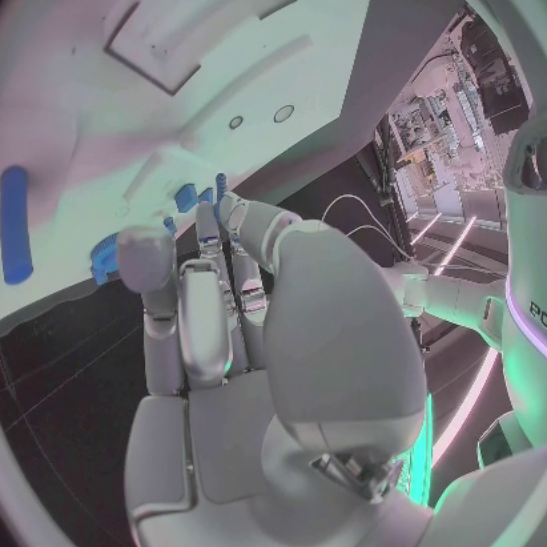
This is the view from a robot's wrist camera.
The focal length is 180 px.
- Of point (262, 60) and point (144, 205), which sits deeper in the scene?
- point (144, 205)
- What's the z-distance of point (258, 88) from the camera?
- 10.3 centimetres
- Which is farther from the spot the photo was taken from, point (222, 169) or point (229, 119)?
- point (222, 169)
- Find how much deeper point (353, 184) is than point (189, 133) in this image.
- 51.1 centimetres
